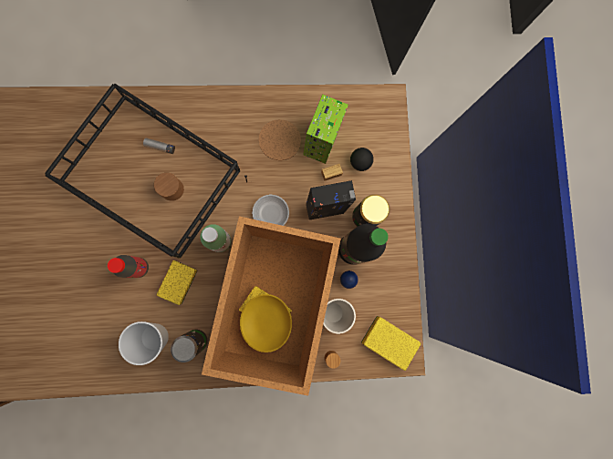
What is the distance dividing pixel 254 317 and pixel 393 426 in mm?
1054

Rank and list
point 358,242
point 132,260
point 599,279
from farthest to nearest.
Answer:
point 599,279, point 132,260, point 358,242

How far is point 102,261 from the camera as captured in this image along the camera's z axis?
106.1 cm

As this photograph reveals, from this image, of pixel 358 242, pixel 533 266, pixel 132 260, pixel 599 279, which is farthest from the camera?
pixel 599 279

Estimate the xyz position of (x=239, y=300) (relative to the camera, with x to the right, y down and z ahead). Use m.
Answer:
(-0.157, 0.168, 1.063)

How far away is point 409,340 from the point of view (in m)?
1.040

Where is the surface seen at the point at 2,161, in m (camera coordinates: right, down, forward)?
(-0.711, -0.158, 1.076)

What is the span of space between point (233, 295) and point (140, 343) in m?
0.260

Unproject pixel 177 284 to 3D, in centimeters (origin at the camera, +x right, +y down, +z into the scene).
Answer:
(-29.4, 12.6, 103.7)

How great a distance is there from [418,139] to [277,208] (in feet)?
3.412

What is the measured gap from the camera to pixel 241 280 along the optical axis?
3.500ft

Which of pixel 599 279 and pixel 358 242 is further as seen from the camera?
pixel 599 279

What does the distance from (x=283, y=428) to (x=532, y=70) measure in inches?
58.20

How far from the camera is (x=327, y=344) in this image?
106.5cm

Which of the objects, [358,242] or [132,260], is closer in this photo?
[358,242]

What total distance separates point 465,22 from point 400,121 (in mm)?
1167

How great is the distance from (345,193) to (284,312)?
29.7 centimetres

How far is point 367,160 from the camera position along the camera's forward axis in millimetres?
1066

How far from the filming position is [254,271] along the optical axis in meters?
1.073

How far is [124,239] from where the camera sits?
106.9 centimetres

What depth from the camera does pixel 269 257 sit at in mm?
1079

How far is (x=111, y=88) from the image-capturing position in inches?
40.63
